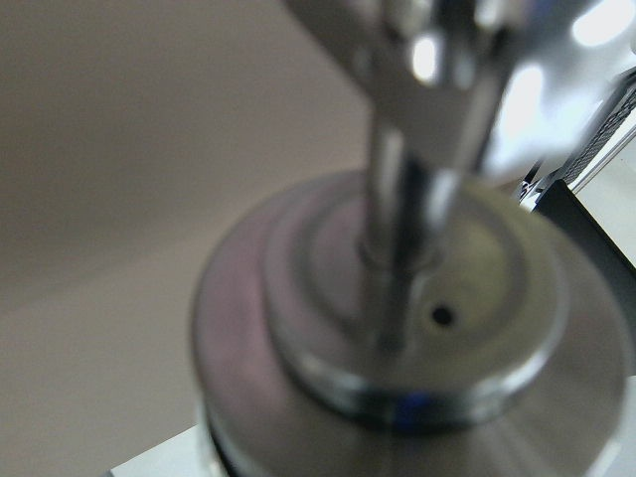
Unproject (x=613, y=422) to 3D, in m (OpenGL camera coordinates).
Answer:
(0.086, -0.054, -0.134)

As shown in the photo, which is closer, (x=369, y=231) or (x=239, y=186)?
(x=369, y=231)

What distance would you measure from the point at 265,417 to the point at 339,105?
26.7 centimetres

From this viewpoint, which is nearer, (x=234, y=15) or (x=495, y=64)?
(x=495, y=64)

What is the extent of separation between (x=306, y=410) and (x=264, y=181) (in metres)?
0.271

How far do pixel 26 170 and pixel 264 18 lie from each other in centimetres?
16.0

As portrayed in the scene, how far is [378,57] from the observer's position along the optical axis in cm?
9.5

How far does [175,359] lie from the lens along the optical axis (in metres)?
0.626

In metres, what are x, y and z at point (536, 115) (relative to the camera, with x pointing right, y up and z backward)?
(0.049, 0.028, -0.105)

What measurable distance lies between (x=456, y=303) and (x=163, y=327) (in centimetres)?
44.6

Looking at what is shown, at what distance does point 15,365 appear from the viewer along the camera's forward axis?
430 mm

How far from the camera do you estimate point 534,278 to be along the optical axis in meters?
0.148

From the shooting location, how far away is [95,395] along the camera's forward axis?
1.941 ft

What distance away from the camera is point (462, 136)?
0.311 feet

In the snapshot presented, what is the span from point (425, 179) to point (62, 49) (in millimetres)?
191

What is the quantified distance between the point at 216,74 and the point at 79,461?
0.797 m

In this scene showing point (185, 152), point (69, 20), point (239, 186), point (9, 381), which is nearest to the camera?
point (69, 20)

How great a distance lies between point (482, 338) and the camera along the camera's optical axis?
13.7 cm

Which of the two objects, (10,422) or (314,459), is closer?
(314,459)

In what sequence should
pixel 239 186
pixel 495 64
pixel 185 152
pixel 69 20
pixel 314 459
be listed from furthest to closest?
pixel 239 186 > pixel 185 152 > pixel 69 20 > pixel 314 459 > pixel 495 64

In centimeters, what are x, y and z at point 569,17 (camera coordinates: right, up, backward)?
(4.8, 4.2, -8.8)

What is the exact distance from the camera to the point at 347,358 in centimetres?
13.3

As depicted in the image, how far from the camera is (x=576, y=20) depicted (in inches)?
3.51
